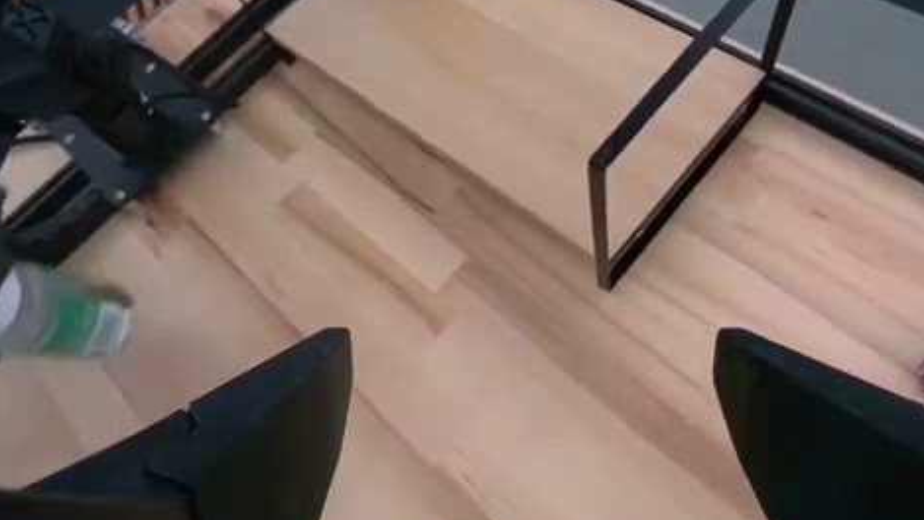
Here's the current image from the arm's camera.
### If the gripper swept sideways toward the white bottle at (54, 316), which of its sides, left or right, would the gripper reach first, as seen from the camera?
Right.

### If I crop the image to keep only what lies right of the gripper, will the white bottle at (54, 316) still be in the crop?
No.

